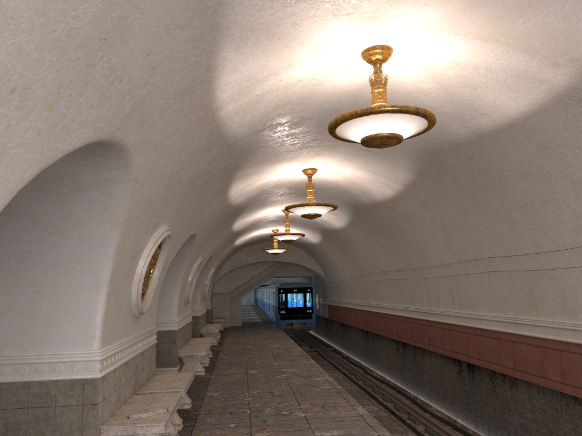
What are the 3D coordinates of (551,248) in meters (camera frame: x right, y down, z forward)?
(3.39, 0.40, 6.56)

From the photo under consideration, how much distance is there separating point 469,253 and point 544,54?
196 inches

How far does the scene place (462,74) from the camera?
16.9 feet

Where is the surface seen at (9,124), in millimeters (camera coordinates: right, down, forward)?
(-1275, -426, 2282)

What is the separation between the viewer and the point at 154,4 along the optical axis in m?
2.71

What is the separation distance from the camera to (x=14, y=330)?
4.82 meters

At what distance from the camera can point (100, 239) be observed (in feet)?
15.6

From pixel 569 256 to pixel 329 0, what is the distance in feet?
14.9

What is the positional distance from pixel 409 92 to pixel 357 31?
157 cm

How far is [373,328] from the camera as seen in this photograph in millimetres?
16151

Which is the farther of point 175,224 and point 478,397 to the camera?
point 478,397

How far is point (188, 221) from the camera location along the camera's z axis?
26.5 feet

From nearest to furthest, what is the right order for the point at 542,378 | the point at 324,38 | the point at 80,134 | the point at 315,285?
the point at 80,134 → the point at 324,38 → the point at 542,378 → the point at 315,285

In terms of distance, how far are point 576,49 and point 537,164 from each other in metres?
1.94

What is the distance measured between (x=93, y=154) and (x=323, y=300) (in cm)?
2242

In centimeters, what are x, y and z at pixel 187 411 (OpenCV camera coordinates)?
(-155, 289, 752)

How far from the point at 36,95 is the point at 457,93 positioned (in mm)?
4459

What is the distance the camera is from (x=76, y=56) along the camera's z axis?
2475mm

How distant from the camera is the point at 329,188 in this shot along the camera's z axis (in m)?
11.2

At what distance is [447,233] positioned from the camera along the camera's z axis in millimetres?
9248

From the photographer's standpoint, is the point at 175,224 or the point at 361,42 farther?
the point at 175,224

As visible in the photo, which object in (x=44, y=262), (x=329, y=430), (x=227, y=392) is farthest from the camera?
(x=227, y=392)

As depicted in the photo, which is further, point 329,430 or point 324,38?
point 329,430
